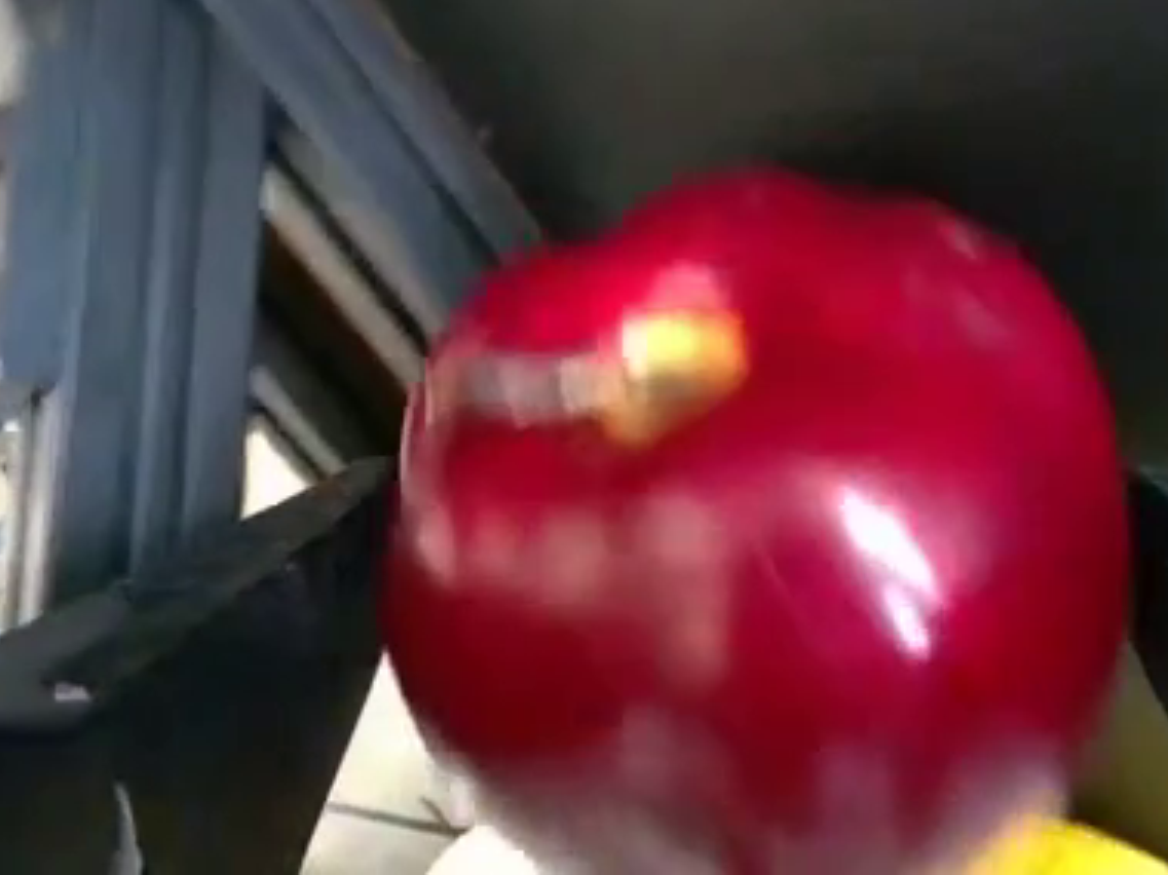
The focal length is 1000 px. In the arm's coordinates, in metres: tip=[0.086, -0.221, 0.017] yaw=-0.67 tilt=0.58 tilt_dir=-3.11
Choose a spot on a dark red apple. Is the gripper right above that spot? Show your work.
Dark red apple: at (762, 506)
Going straight down, the gripper lands at: (723, 506)
Error right in the picture ≈ 0.010 m
Error up in the picture ≈ 0.029 m
Picture right, in the arm's axes = (cos(yaw), sin(yaw)) = (cos(-0.67), sin(-0.67)) = (0.784, -0.621)
Picture up, in the arm's axes = (-sin(yaw), cos(yaw)) = (0.621, 0.784)
Move = error right × picture right + error up × picture up = 0.010 × (0.784, -0.621) + 0.029 × (0.621, 0.784) = (0.026, 0.017) m
Goal = tip + move = (0.086, -0.221) + (0.026, 0.017) = (0.112, -0.204) m
Length of the move = √(0.026² + 0.017²) = 0.031 m
Lined up (within 0.02 m)? 0.031 ≥ 0.02, so no
